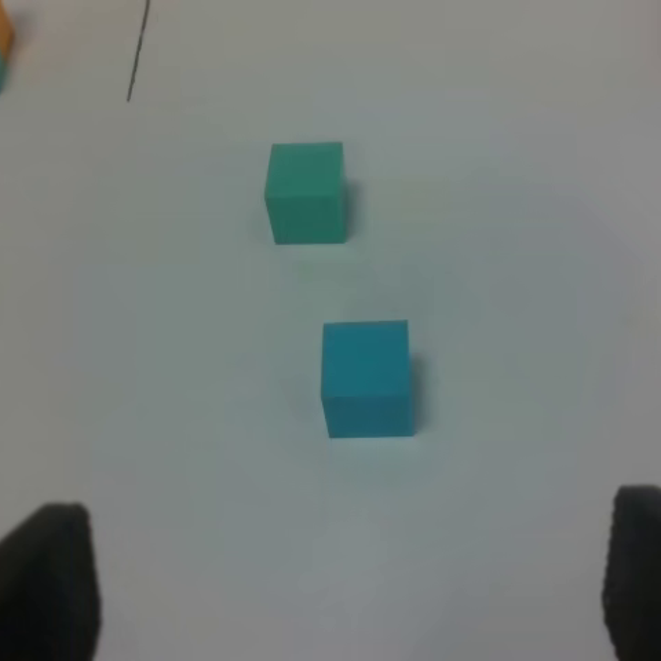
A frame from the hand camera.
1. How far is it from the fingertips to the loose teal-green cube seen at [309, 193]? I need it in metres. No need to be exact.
Distance is 0.32 metres.
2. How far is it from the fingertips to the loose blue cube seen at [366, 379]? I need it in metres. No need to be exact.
Distance is 0.23 metres.
